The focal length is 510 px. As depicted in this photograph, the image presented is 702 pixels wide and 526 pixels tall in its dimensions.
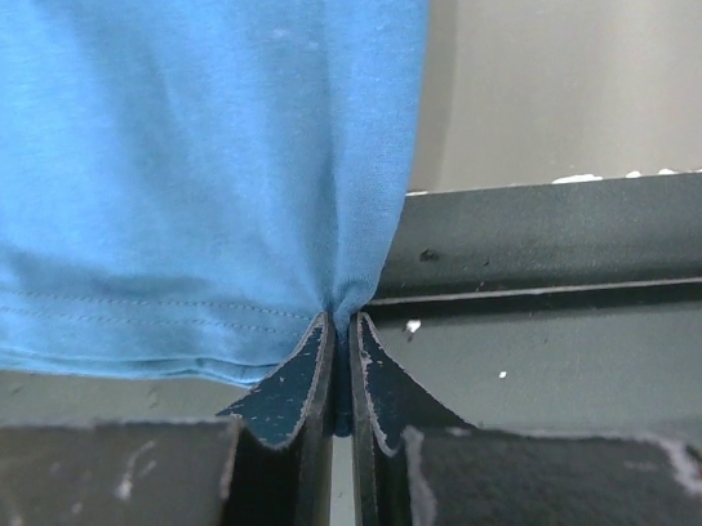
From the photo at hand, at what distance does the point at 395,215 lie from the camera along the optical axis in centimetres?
14.1

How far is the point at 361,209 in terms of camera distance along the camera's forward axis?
0.461 ft

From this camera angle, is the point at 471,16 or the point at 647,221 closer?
the point at 471,16

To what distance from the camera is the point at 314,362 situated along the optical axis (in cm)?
10.4

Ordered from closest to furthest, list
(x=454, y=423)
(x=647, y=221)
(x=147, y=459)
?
(x=147, y=459) < (x=454, y=423) < (x=647, y=221)

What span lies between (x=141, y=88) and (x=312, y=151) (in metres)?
0.050

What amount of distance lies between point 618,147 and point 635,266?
0.135 feet

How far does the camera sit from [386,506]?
0.048 m

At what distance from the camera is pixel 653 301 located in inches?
6.09

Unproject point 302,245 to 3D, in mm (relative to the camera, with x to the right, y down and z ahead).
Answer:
(-14, -5, 146)

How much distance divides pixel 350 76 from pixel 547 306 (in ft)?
0.303

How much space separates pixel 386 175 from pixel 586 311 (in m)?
0.077

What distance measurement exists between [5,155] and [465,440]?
16.4 cm

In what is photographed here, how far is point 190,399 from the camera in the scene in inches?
7.05

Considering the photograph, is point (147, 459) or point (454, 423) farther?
point (454, 423)

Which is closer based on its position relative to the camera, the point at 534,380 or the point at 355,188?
the point at 355,188

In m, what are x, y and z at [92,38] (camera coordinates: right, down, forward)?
(-0.069, -0.060, 0.133)

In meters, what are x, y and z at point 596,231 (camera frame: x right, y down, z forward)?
(0.076, -0.010, 0.154)

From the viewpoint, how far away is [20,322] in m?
0.163

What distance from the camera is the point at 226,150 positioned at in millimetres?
141

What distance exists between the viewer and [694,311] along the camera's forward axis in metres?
0.152

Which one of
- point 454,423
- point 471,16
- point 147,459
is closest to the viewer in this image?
point 147,459

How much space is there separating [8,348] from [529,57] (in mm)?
185
